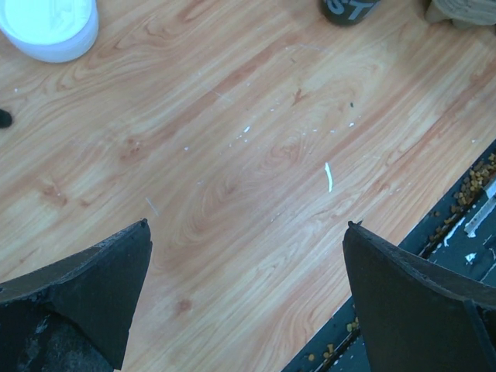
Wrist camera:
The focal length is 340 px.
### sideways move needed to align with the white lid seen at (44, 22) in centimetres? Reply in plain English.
Something like 19.6 centimetres left.

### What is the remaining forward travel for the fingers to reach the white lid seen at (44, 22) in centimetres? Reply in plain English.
24.2 centimetres ahead.

